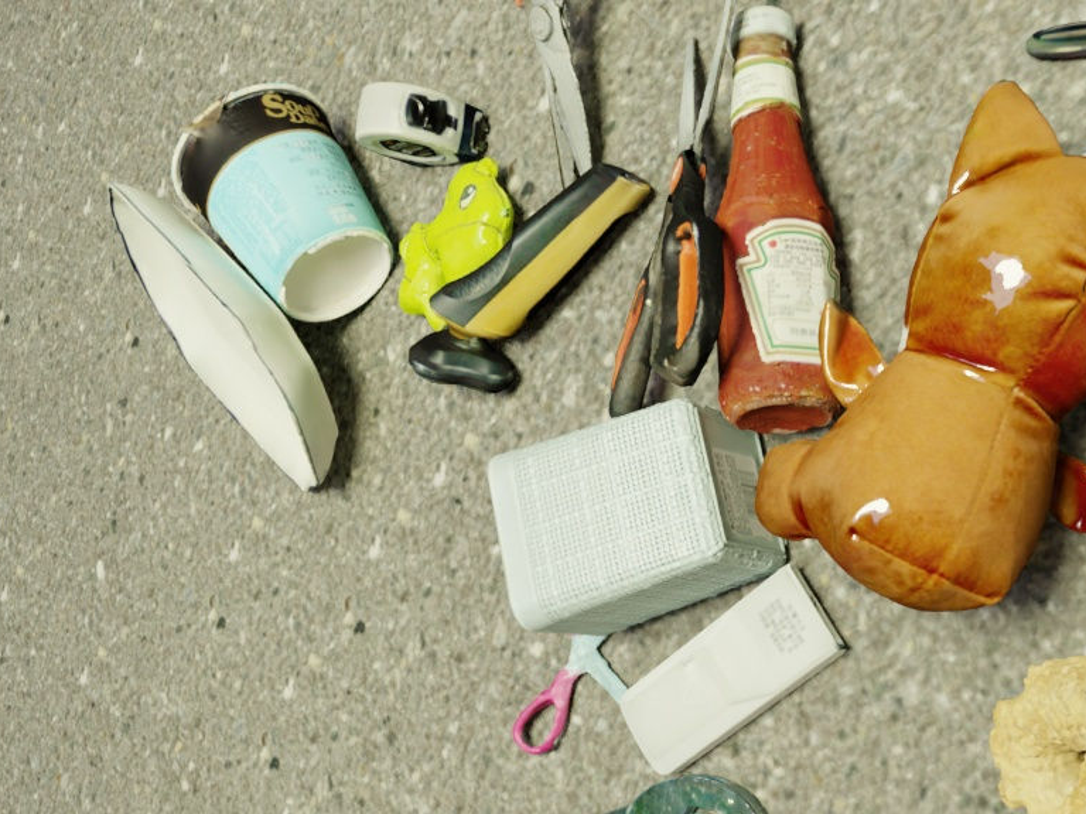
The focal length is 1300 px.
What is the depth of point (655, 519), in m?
0.582
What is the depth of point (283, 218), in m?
0.763
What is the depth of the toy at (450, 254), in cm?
76.9
